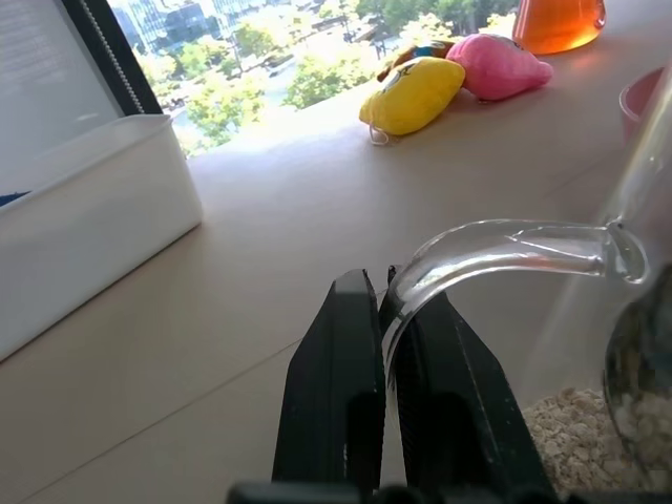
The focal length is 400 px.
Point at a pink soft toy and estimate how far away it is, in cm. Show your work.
Location: (502, 70)
Edges: (456, 44), (527, 90)
Size in pixels = √((527 - 456)² + (90 - 44)²) = 85 px
True size ≈ 8.1 cm
Distance = focal length · true size / size in pixels = 400 · 8.1 / 85 = 38.1 cm
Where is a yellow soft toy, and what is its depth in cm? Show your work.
Location: (418, 88)
Edges: (382, 131), (444, 60)
Size in pixels = √((444 - 382)² + (131 - 60)²) = 94 px
True size ≈ 8.2 cm
Distance = focal length · true size / size in pixels = 400 · 8.2 / 94 = 34.9 cm
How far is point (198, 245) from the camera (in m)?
0.331
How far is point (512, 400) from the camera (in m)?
0.062
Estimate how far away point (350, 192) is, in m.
0.327
